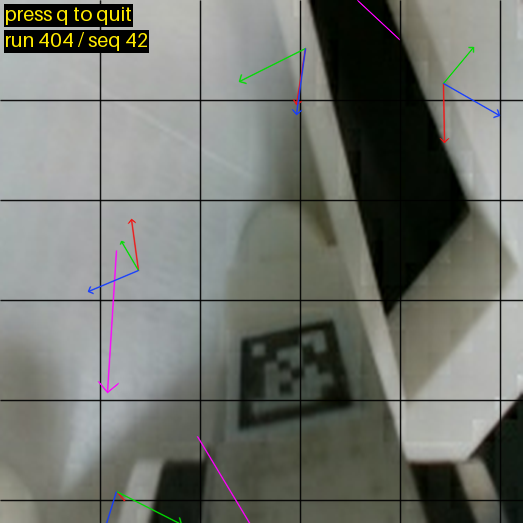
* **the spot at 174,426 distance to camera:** 13.8cm
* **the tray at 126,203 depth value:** 12.5cm
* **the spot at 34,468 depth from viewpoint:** 14.0cm
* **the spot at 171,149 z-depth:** 12.2cm
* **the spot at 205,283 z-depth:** 13.0cm
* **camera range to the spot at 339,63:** 13.3cm
